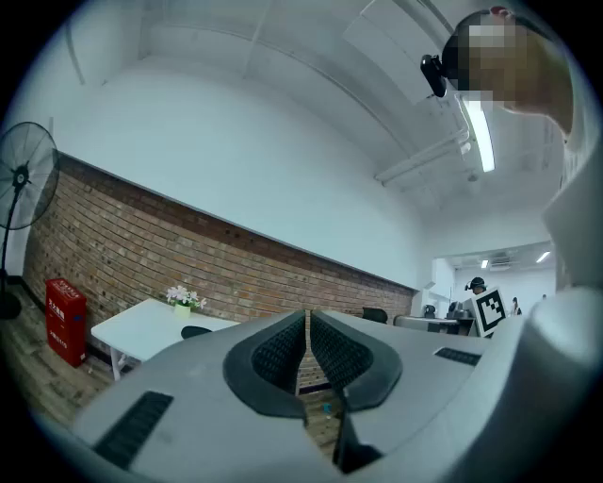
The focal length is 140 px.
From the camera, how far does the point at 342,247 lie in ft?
4.320

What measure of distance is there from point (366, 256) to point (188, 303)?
5.254ft

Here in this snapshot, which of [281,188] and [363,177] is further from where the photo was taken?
[363,177]

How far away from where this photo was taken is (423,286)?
2246 millimetres

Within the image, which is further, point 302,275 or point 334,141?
point 334,141

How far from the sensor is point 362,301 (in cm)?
155.8

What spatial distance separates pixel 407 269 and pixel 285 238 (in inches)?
81.95

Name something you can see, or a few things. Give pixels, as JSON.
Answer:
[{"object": "case", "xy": [195, 330]}]

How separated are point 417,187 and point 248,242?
286.4 centimetres

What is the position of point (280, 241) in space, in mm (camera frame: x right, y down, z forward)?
(-173, -3, 1046)

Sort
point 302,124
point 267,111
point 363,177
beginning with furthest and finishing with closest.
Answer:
point 363,177 > point 302,124 > point 267,111

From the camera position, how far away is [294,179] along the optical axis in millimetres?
1154

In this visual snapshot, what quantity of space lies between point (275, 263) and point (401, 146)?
2220 millimetres

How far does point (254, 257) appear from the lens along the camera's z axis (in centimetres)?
105.4

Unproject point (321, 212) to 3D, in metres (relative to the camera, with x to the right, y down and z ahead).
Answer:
(0.161, -0.256, 1.249)

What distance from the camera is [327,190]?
4.334ft

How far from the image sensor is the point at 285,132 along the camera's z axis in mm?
1175

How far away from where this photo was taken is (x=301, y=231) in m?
1.121
